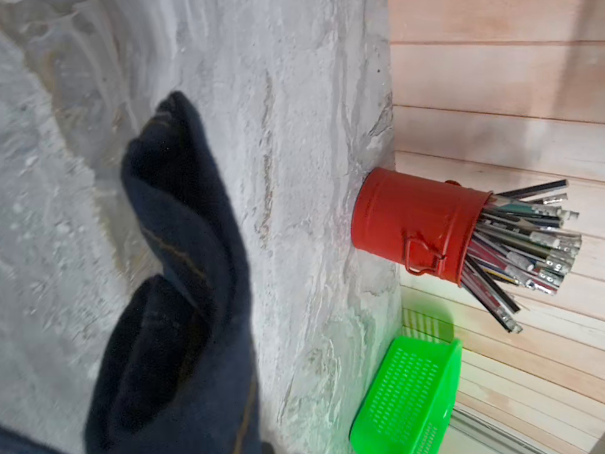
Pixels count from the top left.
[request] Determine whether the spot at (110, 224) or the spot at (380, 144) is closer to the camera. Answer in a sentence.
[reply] That's the spot at (110, 224).
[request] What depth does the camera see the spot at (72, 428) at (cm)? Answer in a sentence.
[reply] The camera is 21.1 centimetres from the spot at (72, 428).
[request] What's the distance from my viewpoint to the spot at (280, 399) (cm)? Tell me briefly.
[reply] 42.9 centimetres.
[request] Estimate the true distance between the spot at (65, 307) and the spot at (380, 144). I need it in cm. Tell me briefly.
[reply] Around 36.4 centimetres, point to point.
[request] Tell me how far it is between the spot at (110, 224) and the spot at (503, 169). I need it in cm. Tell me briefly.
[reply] Roughly 44.1 centimetres in a straight line.
